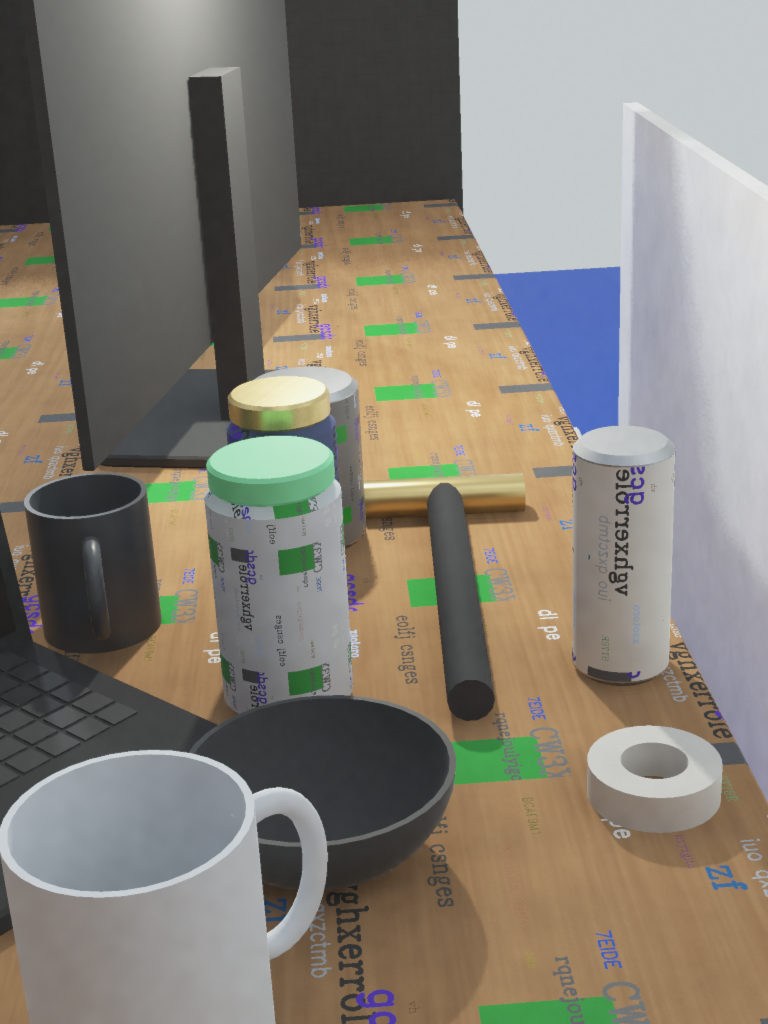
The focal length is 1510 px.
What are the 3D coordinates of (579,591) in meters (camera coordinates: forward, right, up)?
(0.811, 0.105, -0.043)

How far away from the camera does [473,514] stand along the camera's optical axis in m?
1.048

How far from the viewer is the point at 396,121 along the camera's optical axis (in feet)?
6.585

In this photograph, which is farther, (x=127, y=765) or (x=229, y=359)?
(x=229, y=359)

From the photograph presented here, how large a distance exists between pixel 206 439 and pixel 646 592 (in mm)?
488

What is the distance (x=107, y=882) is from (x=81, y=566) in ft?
0.991

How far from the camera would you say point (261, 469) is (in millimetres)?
754

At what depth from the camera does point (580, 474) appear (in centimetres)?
78.4

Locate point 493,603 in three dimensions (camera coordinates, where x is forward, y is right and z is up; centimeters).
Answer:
(92.0, 6.7, -5.6)

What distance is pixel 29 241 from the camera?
193.0 centimetres

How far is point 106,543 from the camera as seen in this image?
0.860 m

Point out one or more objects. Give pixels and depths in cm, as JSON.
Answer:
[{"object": "hammer", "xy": [453, 568], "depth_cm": 90.9}, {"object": "monitor", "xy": [162, 209], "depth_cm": 107.2}]

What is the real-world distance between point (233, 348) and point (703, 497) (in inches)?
29.00

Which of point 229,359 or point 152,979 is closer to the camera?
point 152,979

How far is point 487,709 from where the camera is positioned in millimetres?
790

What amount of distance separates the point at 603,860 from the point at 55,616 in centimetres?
36.7

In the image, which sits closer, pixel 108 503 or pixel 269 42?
pixel 108 503

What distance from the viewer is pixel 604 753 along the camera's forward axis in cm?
72.4
